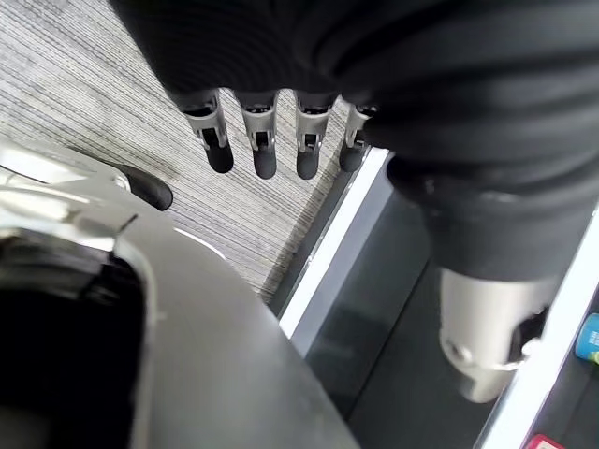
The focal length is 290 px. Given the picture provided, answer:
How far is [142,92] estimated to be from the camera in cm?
48.8

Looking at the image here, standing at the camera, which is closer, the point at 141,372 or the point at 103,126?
the point at 141,372

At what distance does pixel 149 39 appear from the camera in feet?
0.222

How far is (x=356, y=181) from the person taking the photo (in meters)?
0.611

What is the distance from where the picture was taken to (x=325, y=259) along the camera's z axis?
58.6cm

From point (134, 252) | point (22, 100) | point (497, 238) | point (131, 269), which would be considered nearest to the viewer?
point (497, 238)

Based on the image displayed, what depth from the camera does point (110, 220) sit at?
0.118 m

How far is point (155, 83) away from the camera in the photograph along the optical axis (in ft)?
1.609

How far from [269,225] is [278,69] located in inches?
22.68

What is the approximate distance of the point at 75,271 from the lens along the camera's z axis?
109 mm

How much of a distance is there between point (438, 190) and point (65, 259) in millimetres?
125

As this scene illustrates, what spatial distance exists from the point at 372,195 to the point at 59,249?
1.757 feet

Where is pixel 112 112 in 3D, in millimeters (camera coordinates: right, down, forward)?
(-312, -209, 478)

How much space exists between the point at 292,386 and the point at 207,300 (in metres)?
0.032

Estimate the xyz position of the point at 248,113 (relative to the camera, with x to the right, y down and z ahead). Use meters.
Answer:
(-0.028, -0.065, 0.148)

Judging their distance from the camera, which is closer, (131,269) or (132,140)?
(131,269)

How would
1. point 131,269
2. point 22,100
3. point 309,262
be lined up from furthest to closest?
1. point 309,262
2. point 22,100
3. point 131,269

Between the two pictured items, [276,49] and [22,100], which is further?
[22,100]

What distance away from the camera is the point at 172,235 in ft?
0.375

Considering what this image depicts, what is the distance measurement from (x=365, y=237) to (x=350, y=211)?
0.202 feet

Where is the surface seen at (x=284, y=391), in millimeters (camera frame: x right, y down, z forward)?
(-5, 34, 67)

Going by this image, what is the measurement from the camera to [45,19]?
41.7 centimetres

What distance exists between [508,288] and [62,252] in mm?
137
